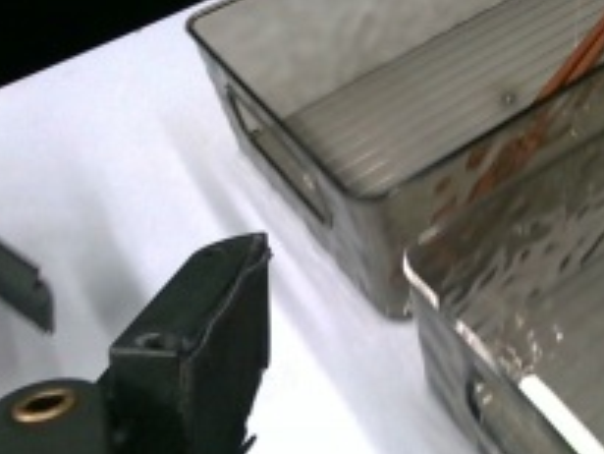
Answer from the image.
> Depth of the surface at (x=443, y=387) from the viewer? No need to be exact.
0.22 metres
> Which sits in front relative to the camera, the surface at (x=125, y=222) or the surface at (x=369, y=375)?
the surface at (x=369, y=375)
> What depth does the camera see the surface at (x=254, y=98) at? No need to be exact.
0.25 metres
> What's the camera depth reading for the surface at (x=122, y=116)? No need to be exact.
0.40 metres
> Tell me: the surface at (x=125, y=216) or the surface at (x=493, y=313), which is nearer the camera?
the surface at (x=493, y=313)
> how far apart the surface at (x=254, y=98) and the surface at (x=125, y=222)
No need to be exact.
0.12 metres
